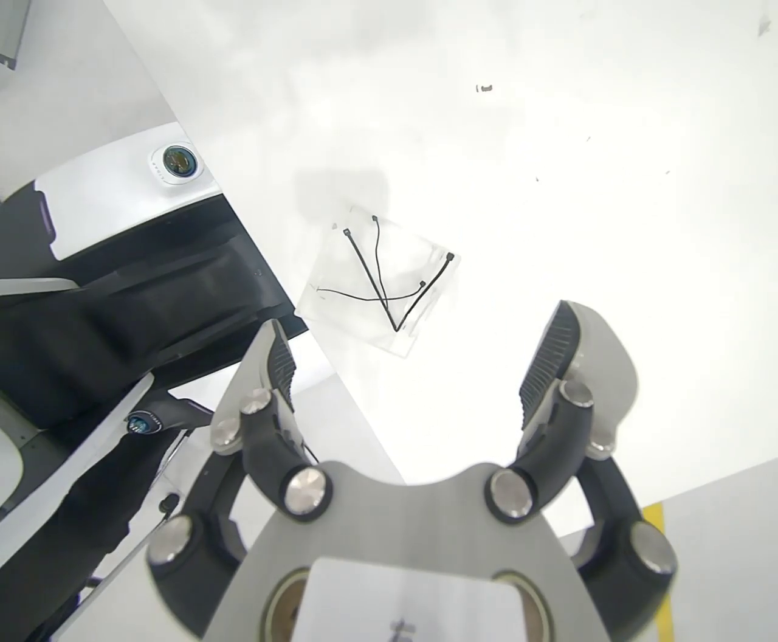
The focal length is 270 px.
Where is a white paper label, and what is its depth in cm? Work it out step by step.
Position in the image: (349, 600)
Edges: (302, 599), (520, 599)
Span in the image = 520 - 302 = 218 px
True span: about 3.5 cm
Depth = focal length * true span / span in the image = 270 * 3.5 / 218 = 4.3 cm
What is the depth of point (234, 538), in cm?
6.9
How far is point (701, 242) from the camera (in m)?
0.246
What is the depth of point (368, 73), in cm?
19.1
